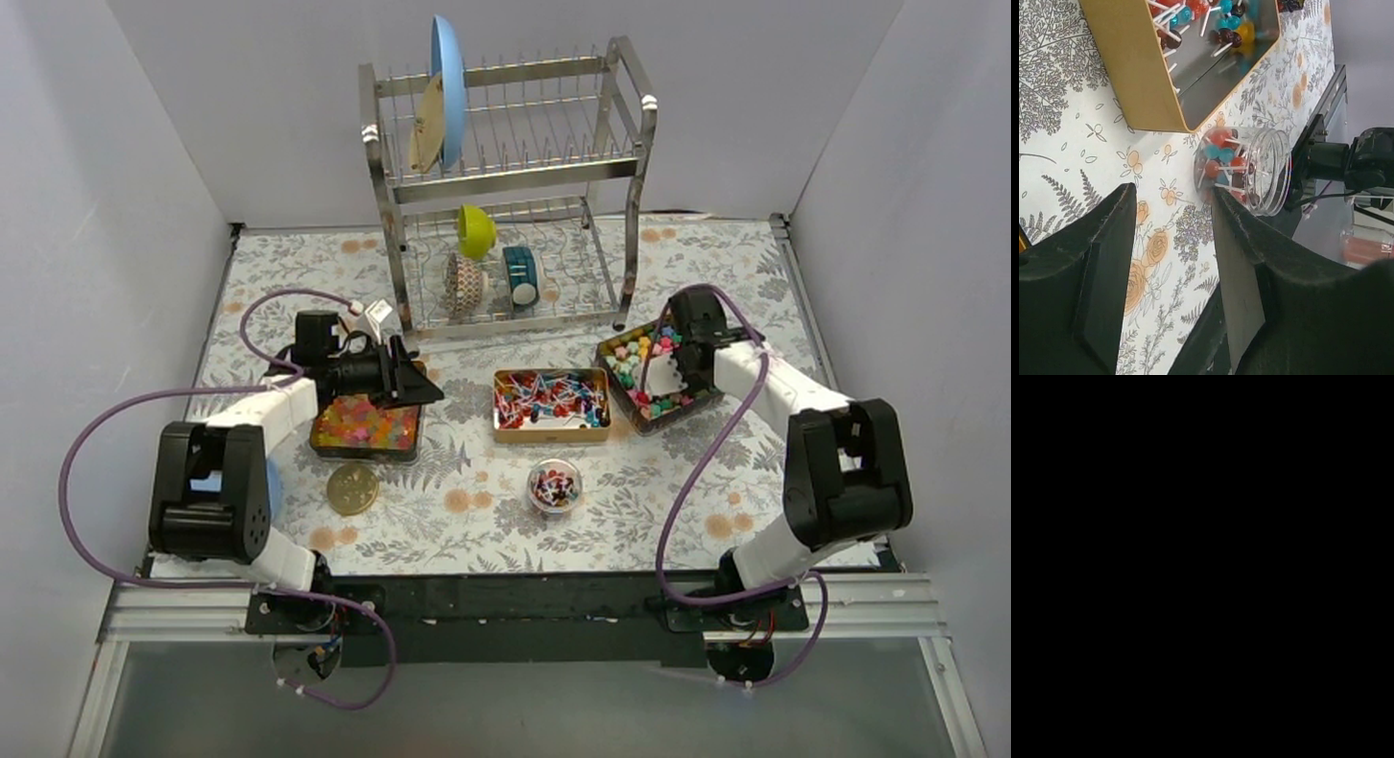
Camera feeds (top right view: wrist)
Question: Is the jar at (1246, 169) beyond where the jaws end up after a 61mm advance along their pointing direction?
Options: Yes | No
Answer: Yes

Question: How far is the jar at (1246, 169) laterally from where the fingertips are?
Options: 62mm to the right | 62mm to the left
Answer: 62mm to the right

